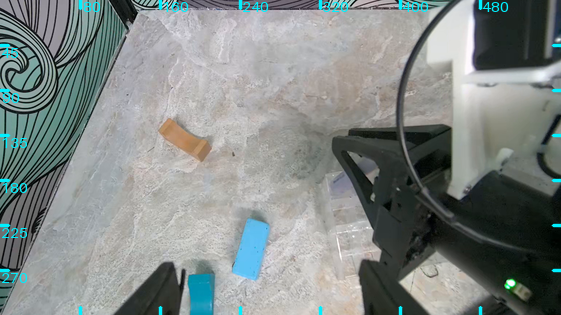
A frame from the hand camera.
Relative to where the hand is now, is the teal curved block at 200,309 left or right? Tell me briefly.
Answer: For the teal curved block at 200,309, it's left.
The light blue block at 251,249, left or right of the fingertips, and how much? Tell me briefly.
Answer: Estimate: 20 mm to the left.
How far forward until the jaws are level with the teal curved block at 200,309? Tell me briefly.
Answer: About 94 mm.
